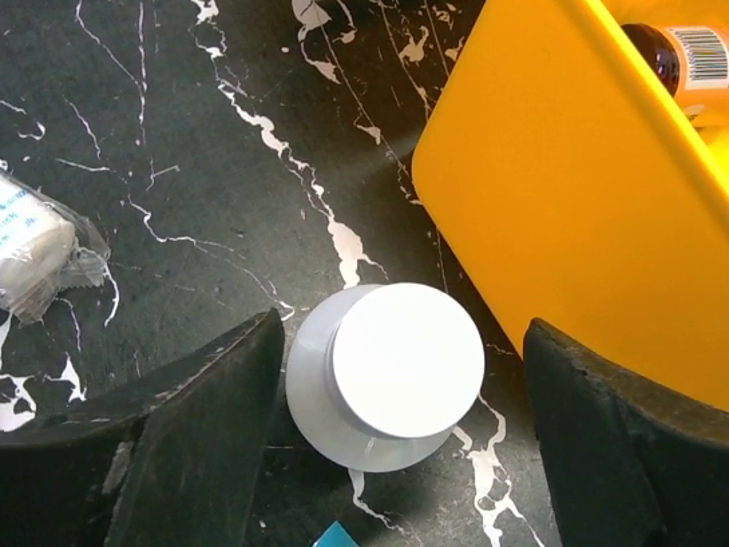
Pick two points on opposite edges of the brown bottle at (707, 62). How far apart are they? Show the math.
Physical span: about 4.0 cm
Opposite edges: (707, 27), (707, 125)
Span in pixels = 125 - 27 = 98 px
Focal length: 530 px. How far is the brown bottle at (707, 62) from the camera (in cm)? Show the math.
Distance = focal length * physical span / span in pixels = 530 * 4.0 / 98 = 21.6 cm
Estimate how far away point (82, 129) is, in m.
0.19
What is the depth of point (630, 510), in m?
0.08
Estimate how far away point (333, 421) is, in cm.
11.4
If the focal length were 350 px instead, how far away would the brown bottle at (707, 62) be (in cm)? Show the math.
Distance = focal length * physical span / span in pixels = 350 * 4.0 / 98 = 14.3 cm
